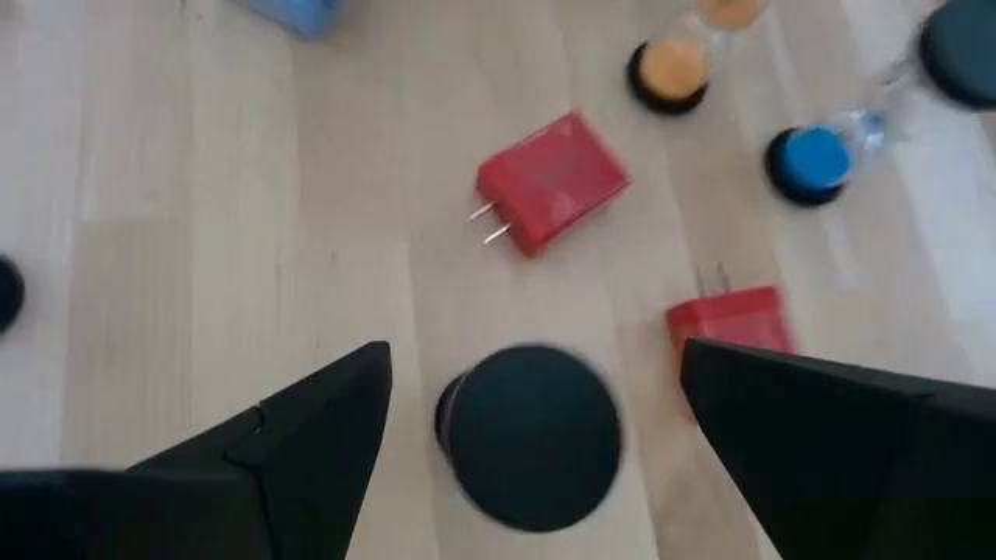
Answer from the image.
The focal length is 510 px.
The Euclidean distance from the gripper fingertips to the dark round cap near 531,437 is 2.8 cm.
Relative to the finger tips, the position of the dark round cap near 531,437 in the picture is lower.
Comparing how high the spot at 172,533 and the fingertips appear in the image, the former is lower.
